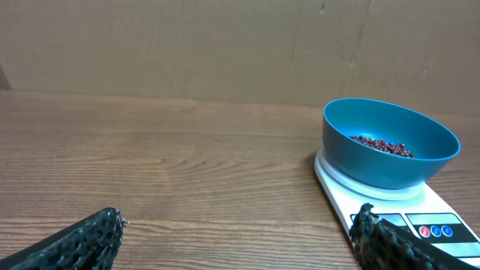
In the photo, the white scale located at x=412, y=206 is found to the right of the gripper.
Moving straight along its axis, the tool tip reaches the level of the blue bowl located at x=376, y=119 after 30.5 centimetres.
The lateral correction needed for the blue bowl is to the right.
Along the tool axis, the white scale sits beyond the tool tip by 16.8 centimetres.
